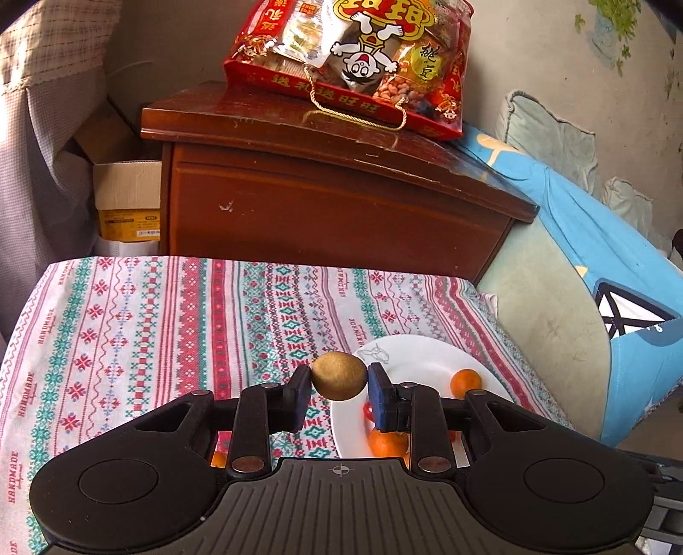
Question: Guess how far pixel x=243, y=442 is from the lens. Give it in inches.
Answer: I'd estimate 2.7 in.

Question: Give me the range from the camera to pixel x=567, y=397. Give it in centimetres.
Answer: That's 31.3 cm.

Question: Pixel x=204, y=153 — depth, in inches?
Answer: It's roughly 10.1 in from the lens.

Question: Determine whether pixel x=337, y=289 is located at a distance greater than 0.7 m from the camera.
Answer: No

